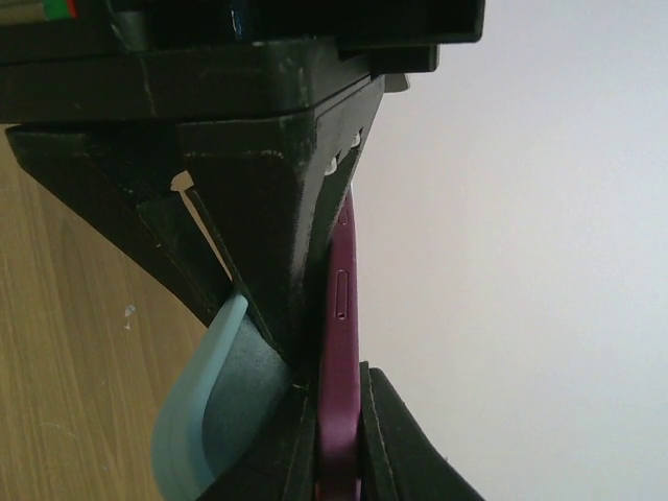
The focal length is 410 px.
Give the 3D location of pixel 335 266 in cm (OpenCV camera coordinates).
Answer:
(0.0, 0.4, 11.1)

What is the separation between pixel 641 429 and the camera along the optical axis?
0.427 m

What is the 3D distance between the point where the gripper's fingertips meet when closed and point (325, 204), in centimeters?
4.8

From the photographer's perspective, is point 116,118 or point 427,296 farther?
point 427,296

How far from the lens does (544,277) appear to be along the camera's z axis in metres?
0.453

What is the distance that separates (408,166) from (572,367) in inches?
11.62

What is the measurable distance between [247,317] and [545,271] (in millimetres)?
438

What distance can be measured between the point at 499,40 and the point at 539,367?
0.373 meters

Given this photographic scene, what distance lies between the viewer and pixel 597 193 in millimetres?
429

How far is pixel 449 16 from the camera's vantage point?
0.199ft

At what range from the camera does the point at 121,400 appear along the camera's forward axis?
27.5cm

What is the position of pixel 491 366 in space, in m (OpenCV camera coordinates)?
(0.183, 0.135, 0.480)

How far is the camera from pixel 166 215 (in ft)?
0.268

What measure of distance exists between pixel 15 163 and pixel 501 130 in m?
0.448

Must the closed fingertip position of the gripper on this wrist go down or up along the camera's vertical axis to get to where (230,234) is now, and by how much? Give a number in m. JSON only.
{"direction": "up", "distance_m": 0.036}

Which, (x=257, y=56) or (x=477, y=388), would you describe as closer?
(x=257, y=56)

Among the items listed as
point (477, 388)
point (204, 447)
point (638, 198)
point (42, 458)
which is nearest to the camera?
point (204, 447)

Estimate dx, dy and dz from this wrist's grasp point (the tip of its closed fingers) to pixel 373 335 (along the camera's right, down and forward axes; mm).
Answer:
(48, 76, 437)

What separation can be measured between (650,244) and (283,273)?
47.1 cm

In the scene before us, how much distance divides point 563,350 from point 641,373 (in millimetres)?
75

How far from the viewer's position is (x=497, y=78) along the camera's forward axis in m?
0.459

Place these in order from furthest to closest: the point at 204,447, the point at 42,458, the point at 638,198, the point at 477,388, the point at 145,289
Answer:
the point at 477,388
the point at 638,198
the point at 145,289
the point at 42,458
the point at 204,447

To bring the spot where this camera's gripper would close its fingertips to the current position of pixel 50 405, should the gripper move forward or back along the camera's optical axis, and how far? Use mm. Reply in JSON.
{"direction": "forward", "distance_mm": 138}

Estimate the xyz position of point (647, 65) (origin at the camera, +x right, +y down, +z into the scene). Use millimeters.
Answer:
(313, -188, 406)

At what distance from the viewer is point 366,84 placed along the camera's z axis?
0.091m

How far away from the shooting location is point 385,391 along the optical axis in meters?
0.078
